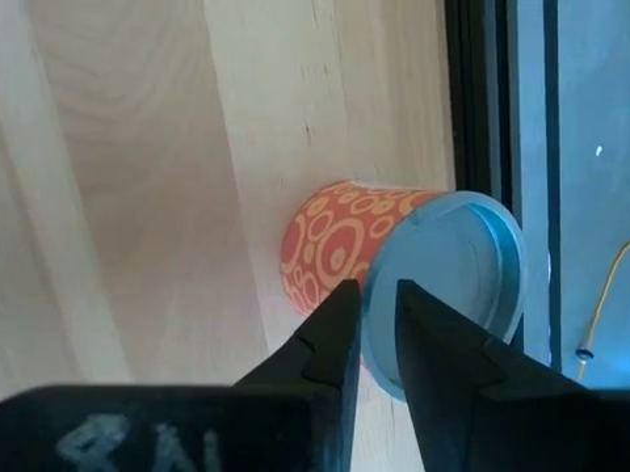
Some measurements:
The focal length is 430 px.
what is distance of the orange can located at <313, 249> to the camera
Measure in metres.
0.13 m
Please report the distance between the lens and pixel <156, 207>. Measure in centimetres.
13 cm
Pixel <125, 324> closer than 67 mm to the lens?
no
